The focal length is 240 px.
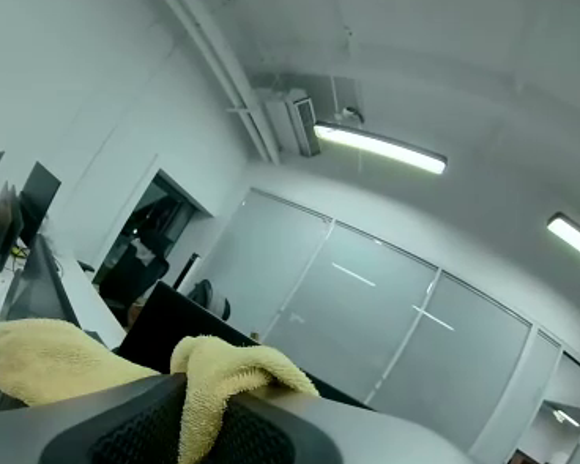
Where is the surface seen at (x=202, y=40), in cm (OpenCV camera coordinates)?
(-61.5, -167.8, 168.2)

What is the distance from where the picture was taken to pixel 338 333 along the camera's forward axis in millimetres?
2347

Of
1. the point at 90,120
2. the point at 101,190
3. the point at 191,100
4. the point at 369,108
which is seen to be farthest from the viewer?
the point at 369,108

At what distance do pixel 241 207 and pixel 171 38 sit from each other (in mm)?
2091

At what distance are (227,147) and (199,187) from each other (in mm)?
637

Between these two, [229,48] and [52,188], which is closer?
[52,188]

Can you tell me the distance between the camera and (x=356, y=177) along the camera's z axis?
2952mm

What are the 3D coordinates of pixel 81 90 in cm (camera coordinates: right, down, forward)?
(-145.0, -114.5, 119.9)

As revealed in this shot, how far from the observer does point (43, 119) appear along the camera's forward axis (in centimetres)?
101.7

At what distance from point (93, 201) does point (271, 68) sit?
2.469 metres

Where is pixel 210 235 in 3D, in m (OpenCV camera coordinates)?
(-1.047, 0.045, 3.054)

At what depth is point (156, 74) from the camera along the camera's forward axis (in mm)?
1716

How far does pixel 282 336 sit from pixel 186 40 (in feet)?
10.332

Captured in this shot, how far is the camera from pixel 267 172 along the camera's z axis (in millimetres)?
3251

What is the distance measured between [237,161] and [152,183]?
118.8 centimetres

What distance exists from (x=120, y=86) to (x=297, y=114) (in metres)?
1.769

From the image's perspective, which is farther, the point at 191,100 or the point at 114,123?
the point at 191,100

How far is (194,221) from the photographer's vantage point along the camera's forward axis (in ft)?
10.493

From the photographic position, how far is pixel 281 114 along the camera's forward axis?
265.5 centimetres

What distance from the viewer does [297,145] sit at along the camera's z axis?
10.171ft

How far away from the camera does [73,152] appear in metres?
1.306

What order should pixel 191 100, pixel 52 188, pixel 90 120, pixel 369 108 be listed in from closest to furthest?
1. pixel 52 188
2. pixel 90 120
3. pixel 191 100
4. pixel 369 108

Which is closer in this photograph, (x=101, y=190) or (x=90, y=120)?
(x=90, y=120)
